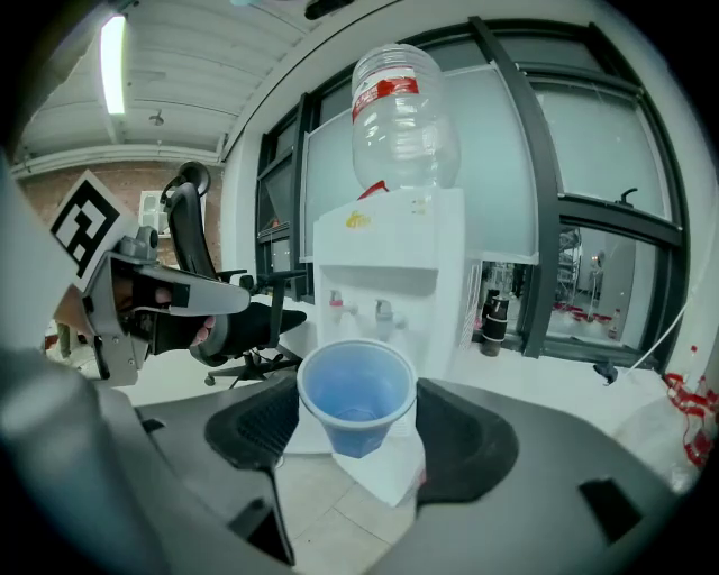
the surface at 437,220 depth (from camera) ... 16.9 centimetres.
measured depth of the surface at 281,405 ... 6.8 centimetres.
sensor-to-surface at 347,396 distance ... 10.6 centimetres.
the surface at 437,220 ↔ the surface at 502,348 distance ... 82.6 centimetres.
nearest pick (the surface at 363,146, the surface at 255,341) ... The surface at 363,146.
nearest pick (the surface at 354,382, the surface at 502,348) ... The surface at 354,382.
